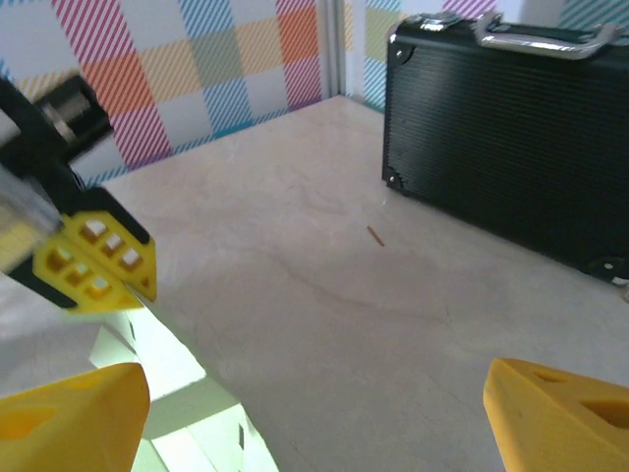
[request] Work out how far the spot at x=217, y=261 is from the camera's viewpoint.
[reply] Its depth is about 46.9 cm.
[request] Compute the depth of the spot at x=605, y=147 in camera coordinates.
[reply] The camera is 31.5 cm from the spot at x=605, y=147.
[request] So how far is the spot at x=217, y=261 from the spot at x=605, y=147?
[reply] Best guess: 40.2 cm.
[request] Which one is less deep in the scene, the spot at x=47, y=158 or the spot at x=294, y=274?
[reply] The spot at x=47, y=158 is closest.
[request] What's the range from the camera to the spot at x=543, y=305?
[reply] Depth: 38.0 cm.
